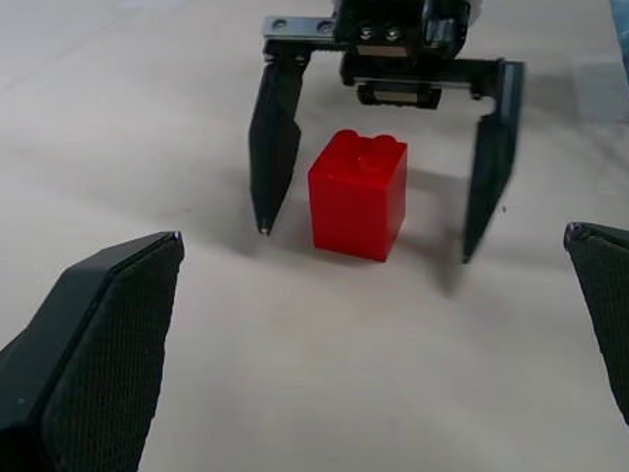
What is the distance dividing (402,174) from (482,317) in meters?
0.062

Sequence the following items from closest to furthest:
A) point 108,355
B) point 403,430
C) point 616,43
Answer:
point 108,355 → point 403,430 → point 616,43

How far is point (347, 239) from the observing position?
8.64 inches

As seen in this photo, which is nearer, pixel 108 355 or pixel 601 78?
pixel 108 355

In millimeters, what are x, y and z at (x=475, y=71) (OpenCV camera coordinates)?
(61, -62, 206)

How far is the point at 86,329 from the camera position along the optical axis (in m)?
0.066

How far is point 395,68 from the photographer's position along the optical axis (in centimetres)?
21.4

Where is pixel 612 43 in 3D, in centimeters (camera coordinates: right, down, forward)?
(20.4, -13.2, 36.9)

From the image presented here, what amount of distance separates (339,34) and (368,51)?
0.012m

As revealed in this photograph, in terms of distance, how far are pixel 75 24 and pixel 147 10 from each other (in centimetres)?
6.3

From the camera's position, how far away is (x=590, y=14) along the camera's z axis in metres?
0.411

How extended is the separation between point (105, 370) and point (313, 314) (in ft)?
0.461

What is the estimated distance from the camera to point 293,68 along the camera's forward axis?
0.231 meters

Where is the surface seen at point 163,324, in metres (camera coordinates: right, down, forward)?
(-0.025, 0.015, 0.093)

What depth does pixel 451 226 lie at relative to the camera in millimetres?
235

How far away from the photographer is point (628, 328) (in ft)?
0.268

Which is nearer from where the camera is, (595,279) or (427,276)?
(595,279)

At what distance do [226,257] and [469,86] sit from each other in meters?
0.119

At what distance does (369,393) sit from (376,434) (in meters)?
0.015

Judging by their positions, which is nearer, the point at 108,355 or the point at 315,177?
the point at 108,355

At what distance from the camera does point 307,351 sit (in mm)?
194

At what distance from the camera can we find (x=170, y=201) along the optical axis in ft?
0.871

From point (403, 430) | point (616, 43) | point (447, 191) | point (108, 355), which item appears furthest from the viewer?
point (616, 43)
